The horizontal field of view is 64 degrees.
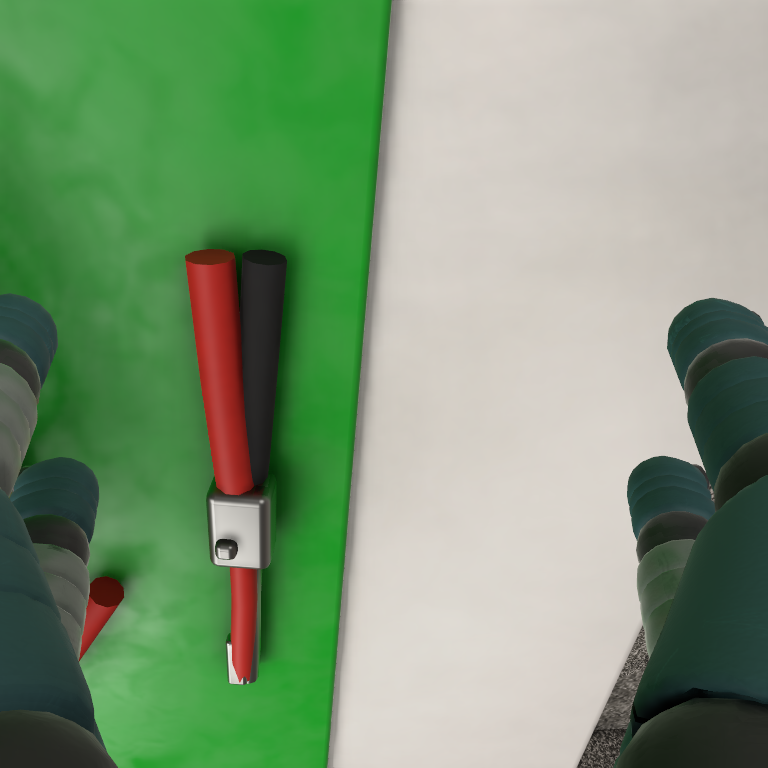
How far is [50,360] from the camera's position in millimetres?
111

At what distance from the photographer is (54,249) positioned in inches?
10.92

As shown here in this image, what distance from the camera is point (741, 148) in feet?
0.954

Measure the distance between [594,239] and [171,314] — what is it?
0.212 m

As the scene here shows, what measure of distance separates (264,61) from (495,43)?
0.317 feet

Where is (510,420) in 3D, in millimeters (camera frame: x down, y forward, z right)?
(21, 361, 74)

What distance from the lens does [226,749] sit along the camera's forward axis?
49.3 cm

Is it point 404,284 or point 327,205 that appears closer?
point 327,205

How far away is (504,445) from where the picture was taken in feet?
1.216

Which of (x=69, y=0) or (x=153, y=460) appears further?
(x=153, y=460)

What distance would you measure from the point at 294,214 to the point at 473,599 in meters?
0.300

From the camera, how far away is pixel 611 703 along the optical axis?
1934 millimetres

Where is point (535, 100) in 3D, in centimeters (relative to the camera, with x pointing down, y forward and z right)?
(-12.5, 27.2, 6.7)

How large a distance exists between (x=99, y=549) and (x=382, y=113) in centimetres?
29.6

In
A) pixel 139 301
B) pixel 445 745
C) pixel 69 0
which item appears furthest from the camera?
pixel 445 745

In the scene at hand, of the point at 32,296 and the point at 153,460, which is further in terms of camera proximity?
the point at 153,460

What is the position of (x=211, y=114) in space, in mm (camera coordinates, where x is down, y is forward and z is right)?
(-111, 255, -71)

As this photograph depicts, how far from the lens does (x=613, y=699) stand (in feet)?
6.311

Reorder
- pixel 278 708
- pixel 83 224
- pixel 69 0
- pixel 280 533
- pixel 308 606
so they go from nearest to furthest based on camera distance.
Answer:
pixel 69 0 < pixel 83 224 < pixel 280 533 < pixel 308 606 < pixel 278 708

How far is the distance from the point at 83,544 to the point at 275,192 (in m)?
0.194

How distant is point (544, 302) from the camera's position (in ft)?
1.062

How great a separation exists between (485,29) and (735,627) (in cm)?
26.6

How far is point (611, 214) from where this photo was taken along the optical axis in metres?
0.302
